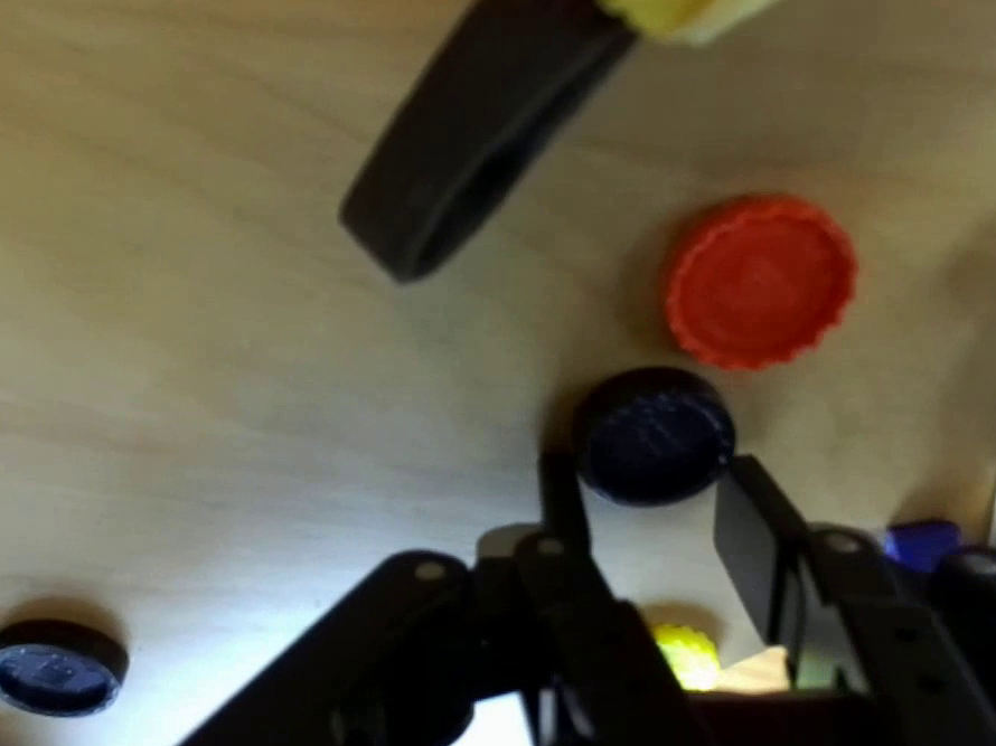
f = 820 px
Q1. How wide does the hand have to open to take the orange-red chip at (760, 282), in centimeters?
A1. ~3.3 centimeters

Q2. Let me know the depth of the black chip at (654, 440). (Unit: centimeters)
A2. ~15.7 centimeters

